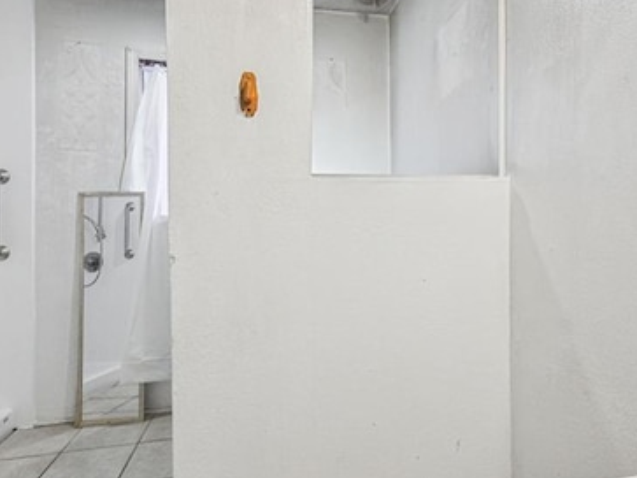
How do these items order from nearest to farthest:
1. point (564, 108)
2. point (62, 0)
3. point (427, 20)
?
point (564, 108), point (427, 20), point (62, 0)

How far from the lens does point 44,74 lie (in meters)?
2.56

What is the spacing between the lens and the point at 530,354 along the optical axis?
45.7 inches

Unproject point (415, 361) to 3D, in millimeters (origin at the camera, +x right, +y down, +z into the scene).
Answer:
(256, 312, 1239)

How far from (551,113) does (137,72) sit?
2264 millimetres

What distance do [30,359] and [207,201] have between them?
1996 mm

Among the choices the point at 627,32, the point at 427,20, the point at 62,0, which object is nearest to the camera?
the point at 627,32

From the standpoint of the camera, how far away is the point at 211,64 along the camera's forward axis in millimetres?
1138

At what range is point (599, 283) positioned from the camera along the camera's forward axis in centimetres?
91

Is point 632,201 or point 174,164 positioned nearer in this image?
point 632,201

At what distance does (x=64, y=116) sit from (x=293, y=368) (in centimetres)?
208

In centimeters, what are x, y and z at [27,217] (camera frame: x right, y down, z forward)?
(-144, -12, 260)

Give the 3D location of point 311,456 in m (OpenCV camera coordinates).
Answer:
(-0.01, 0.53, 1.23)

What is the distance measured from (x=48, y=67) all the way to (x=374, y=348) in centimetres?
231

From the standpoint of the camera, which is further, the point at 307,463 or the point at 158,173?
the point at 158,173

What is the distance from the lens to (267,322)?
1.20 meters

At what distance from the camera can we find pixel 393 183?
1205mm

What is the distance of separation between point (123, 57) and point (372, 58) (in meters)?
1.35

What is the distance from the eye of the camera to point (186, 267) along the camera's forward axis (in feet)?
3.83

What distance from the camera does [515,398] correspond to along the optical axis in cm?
125

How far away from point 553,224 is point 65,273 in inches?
95.3

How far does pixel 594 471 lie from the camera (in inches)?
37.9

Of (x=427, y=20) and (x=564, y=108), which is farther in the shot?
(x=427, y=20)
